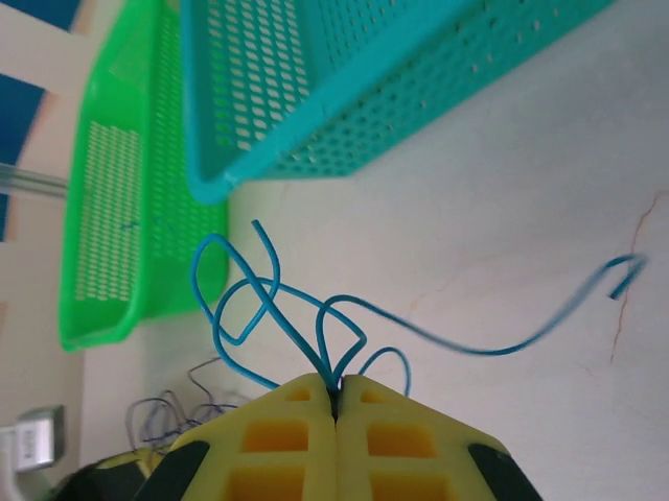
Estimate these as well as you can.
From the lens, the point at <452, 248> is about 23.3 cm away.
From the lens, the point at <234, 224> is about 40.9 cm away.
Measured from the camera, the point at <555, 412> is 18.4 cm away.
